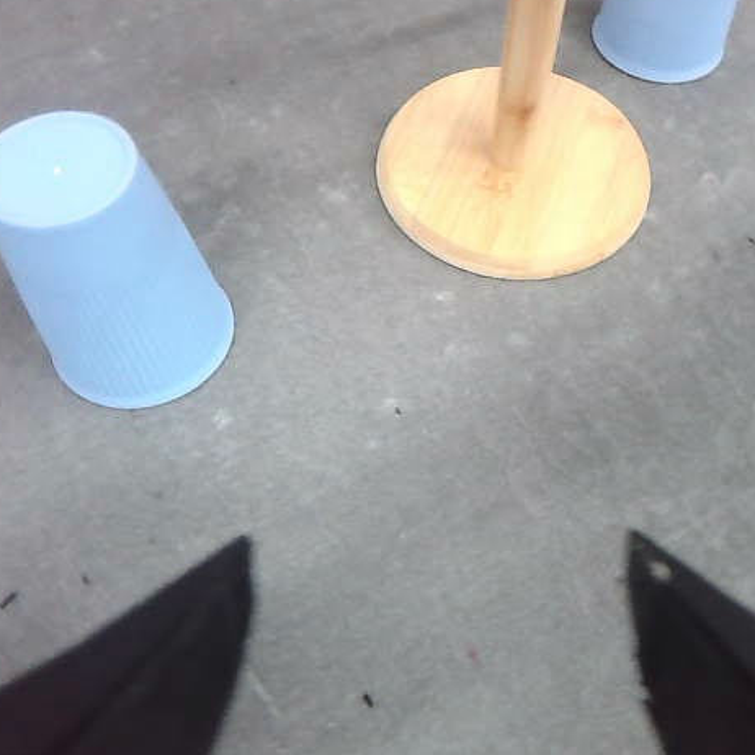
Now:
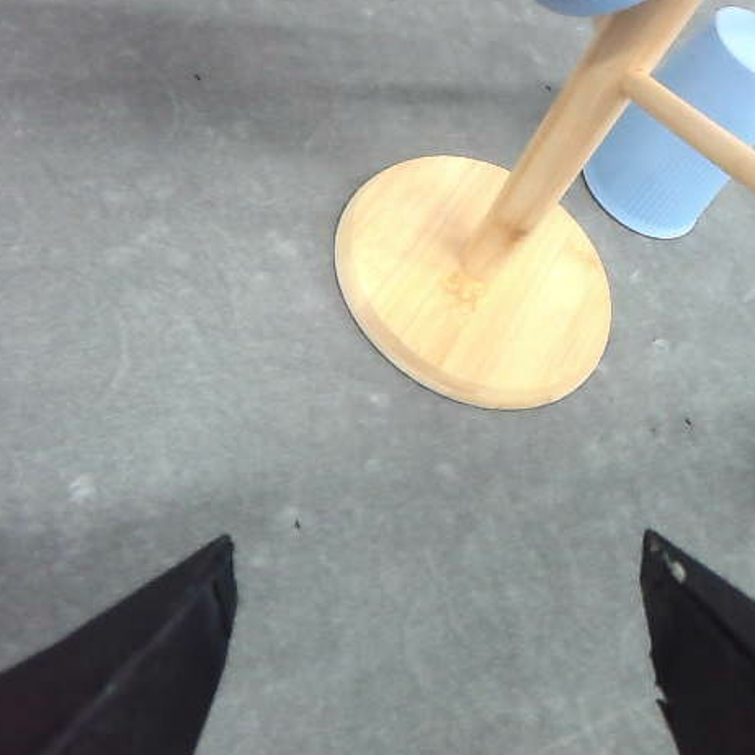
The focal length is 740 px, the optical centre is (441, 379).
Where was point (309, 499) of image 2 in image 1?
[402, 389]
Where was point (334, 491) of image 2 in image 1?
[422, 377]
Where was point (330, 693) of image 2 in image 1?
[455, 532]
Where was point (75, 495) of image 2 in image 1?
[220, 425]
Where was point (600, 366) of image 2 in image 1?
[648, 214]
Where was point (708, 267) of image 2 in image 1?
[745, 93]
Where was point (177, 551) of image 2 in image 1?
[305, 450]
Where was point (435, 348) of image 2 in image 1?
[482, 239]
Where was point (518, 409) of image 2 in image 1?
[575, 272]
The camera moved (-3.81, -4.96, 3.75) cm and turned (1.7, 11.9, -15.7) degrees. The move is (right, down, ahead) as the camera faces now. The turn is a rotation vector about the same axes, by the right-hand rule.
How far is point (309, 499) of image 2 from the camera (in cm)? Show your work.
In image 1: (402, 389)
Lens distortion: small
With the camera's turn undone = (402, 389) rotated by (-1.7, -11.9, 15.7) degrees = (241, 379)
Shift in y = 379 - 499 = -120 px
Pixels from centre = 379 - 379 = 0 px
Depth = (focal length × move down - pixels from centre × move ahead) / shift = (740 × (-4.96) - 0 × 3.75) / (-120) = (-3670.4 - 0) / (-120) = -3670.4 / (-120) = 30.6 cm
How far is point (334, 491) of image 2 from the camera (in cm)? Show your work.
In image 1: (422, 377)
Lens distortion: small
With the camera's turn undone = (422, 377) rotated by (-1.7, -11.9, 15.7) degrees = (265, 372)
Shift in y = 372 - 491 = -119 px
Pixels from centre = 372 - 379 = -7 px
Depth = (focal length × move down - pixels from centre × move ahead) / shift = (740 × (-4.96) - (-7) × 3.75) / (-119) = (-3670.4 - (-26.25)) / (-119) = -3644.15 / (-119) = 30.6 cm
